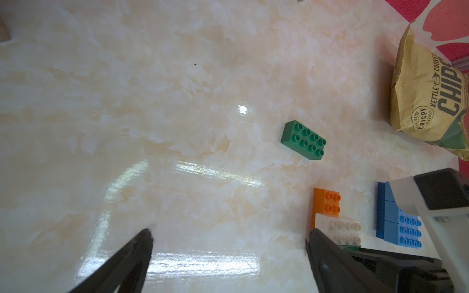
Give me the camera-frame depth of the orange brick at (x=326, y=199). roughly 24.1 centimeters
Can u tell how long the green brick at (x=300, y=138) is roughly 6.7 centimeters
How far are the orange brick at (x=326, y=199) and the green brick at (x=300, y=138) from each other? roughly 9.4 centimeters
